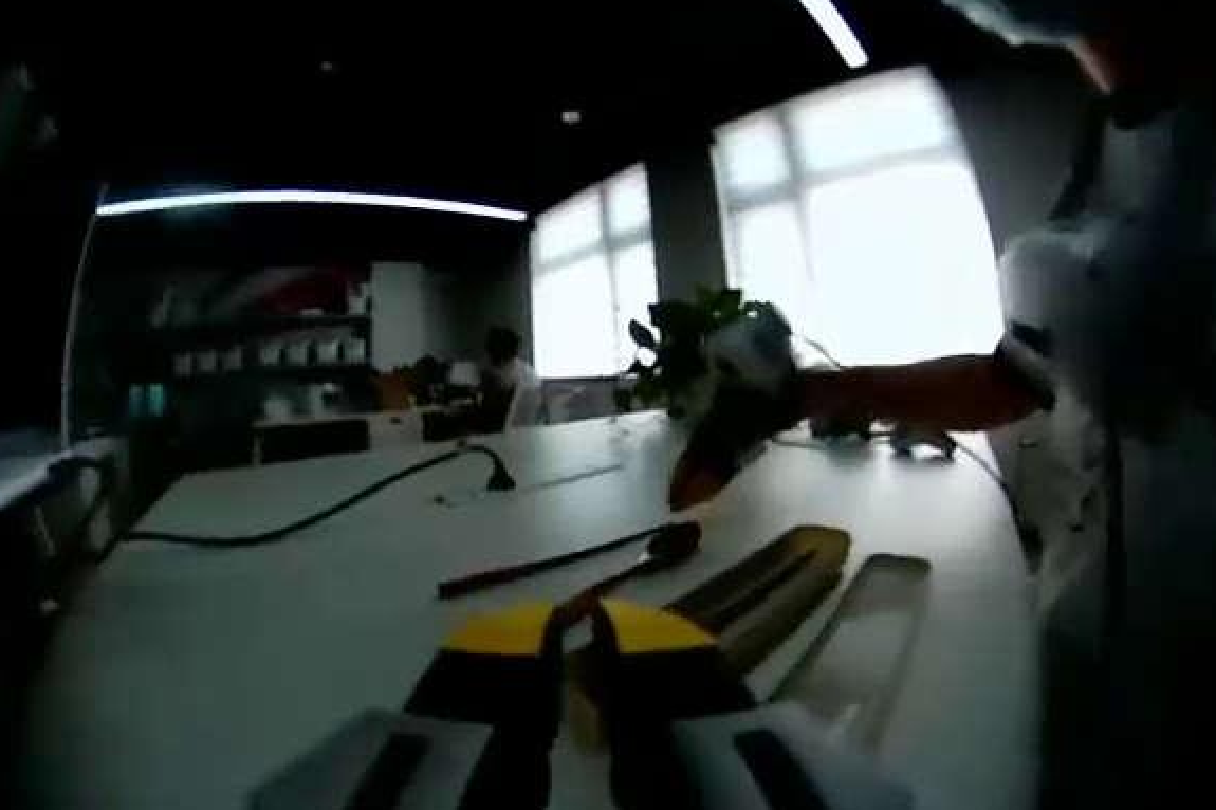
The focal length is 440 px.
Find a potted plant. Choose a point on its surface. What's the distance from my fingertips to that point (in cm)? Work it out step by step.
Where the fingertips would meet: pixel (573, 583), depth ≈ 12.4 cm
Potted plant: pixel (669, 369), depth ≈ 108.1 cm
Ahead = object depth - fingertip depth = 108.1 - 12.4 = 95.7 cm
Right of the fingertips ≈ 21.9 cm
Down from the fingertips ≈ -15.8 cm
Total distance = √(ahead² + right² + down²) = √(95.7² + 21.9² + (-15.8)²) = 99.4 cm
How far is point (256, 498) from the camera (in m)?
0.53
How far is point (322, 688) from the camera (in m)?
0.16
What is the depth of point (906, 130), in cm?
157.6
